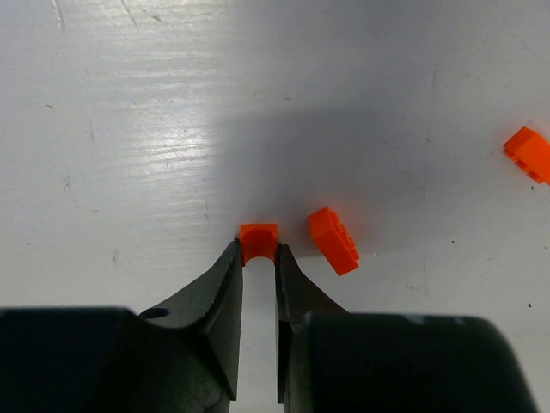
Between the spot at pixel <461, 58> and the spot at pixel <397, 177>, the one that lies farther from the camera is the spot at pixel <397, 177>.
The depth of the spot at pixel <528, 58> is 0.11 meters.
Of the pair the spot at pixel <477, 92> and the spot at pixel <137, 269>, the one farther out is the spot at pixel <137, 269>.
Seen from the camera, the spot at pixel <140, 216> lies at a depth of 0.14 meters.
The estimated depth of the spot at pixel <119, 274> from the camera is 0.16 meters.
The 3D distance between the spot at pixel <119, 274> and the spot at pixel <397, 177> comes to 0.13 meters.
